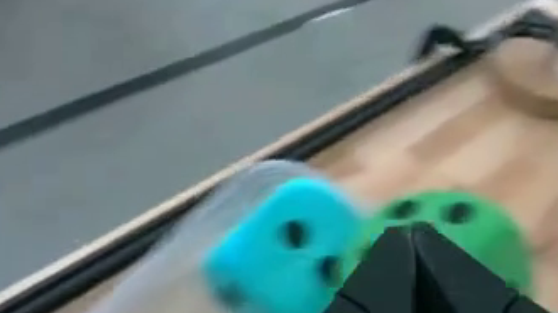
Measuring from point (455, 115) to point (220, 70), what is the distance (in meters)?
1.520

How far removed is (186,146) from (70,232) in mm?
436

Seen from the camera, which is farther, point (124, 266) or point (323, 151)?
point (323, 151)

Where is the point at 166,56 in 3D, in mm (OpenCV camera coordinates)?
(-413, -378, 2148)

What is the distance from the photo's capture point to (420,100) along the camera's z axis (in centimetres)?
68.1

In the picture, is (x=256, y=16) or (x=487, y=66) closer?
(x=487, y=66)

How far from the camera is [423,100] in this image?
0.682 m

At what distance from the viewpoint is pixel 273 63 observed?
215.9cm

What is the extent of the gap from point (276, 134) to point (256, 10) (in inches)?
31.94

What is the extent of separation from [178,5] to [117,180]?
3.333 feet

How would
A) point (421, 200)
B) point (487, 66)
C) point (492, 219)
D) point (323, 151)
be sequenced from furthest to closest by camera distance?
point (487, 66) → point (323, 151) → point (421, 200) → point (492, 219)

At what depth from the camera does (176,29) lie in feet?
7.492

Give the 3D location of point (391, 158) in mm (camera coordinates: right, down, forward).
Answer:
(127, 2, 606)

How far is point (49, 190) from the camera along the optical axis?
1639 millimetres

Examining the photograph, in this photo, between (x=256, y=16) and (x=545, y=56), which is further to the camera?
(x=256, y=16)

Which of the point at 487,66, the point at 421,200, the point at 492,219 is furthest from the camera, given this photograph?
the point at 487,66

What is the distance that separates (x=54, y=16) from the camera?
2.272 metres

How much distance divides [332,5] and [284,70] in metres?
0.577

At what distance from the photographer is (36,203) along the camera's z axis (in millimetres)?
1602

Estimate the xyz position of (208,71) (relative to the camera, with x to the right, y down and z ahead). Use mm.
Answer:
(-250, -314, 2091)

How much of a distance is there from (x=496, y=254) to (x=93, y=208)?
1.486 meters

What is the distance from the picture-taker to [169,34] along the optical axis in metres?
2.262

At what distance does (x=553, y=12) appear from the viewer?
2.768 feet
